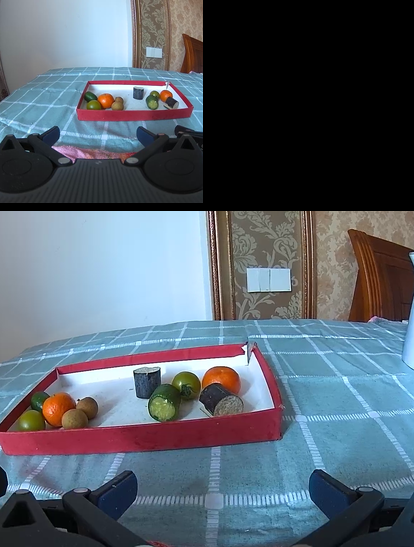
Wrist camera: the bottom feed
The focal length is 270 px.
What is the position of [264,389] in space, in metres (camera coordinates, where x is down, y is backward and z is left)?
(0.012, -0.312, -0.068)

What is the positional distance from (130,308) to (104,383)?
62.6 centimetres

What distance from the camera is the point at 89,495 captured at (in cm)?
8.8

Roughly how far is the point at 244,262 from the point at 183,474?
2.774ft

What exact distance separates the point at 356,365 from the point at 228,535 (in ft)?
1.173

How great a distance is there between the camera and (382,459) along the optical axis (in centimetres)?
19.6

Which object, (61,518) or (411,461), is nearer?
(61,518)

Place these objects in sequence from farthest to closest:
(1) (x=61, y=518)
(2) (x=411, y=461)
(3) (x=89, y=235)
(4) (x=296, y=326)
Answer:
1. (3) (x=89, y=235)
2. (4) (x=296, y=326)
3. (2) (x=411, y=461)
4. (1) (x=61, y=518)

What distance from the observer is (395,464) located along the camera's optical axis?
188mm

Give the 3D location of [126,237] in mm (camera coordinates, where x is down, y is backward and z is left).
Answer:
(-515, -838, 290)

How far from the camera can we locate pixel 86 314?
911mm

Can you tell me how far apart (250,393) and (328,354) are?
0.689 ft

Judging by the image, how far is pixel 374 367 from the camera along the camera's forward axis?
38.3 centimetres

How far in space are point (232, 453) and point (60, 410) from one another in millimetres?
200

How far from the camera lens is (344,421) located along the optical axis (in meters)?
0.257

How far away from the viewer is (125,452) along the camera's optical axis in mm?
240

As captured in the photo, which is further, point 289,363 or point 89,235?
point 89,235

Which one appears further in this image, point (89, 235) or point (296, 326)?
point (89, 235)

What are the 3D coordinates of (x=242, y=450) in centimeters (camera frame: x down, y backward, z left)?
(6.4, -23.4, -3.2)

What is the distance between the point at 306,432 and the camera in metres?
0.247

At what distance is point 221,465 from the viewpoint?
0.216 metres

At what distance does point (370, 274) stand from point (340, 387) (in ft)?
2.948

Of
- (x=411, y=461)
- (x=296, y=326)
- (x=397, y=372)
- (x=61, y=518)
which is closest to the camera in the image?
(x=61, y=518)
